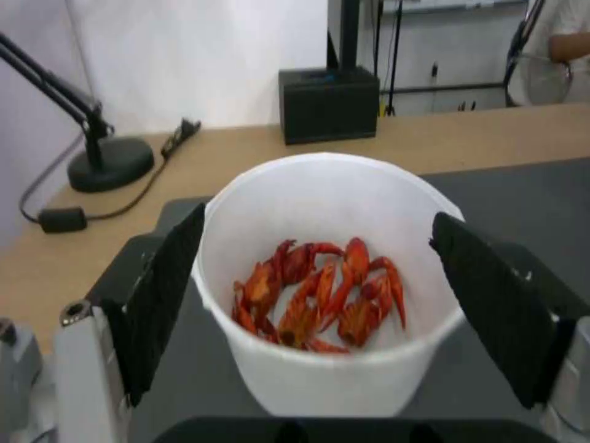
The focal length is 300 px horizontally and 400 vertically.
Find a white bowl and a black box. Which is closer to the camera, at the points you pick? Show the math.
White bowl: at (312, 197), depth ≈ 35.9 cm
Black box: at (326, 103), depth ≈ 62.0 cm
Depths: 35.9 < 62.0
Closer: white bowl
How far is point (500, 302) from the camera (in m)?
0.091
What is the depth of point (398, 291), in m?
0.296
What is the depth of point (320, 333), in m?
0.292
